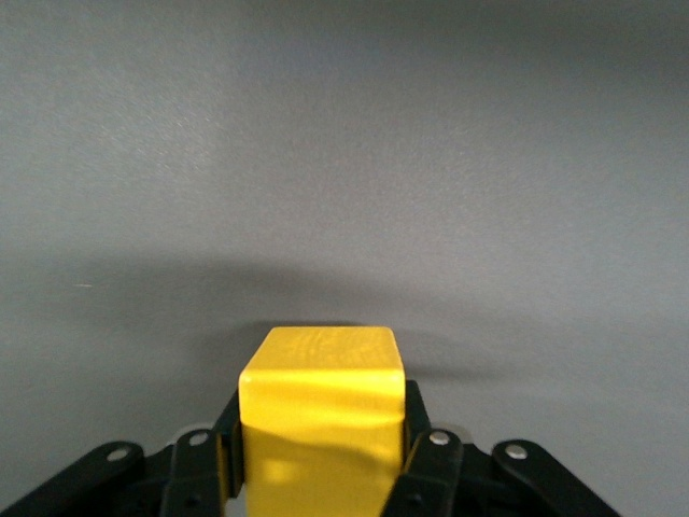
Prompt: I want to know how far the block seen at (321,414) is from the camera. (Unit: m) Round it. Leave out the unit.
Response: 0.12

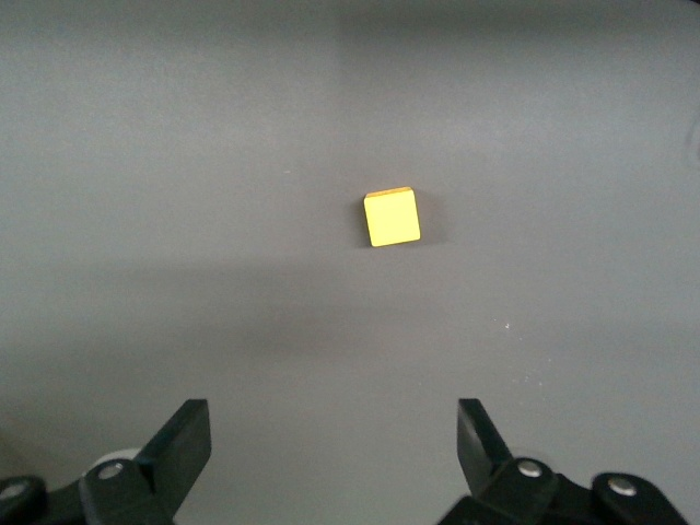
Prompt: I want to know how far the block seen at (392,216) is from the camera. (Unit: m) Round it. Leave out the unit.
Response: 0.42

